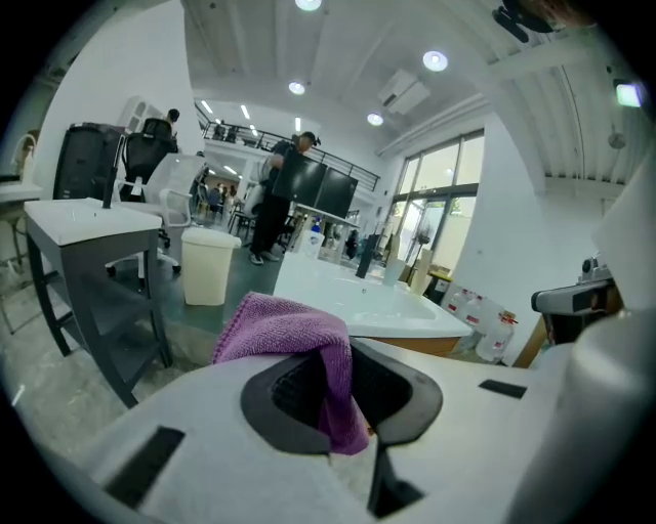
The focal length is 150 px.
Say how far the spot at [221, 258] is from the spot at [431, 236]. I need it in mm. 4332
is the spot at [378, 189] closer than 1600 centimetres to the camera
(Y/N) Y.
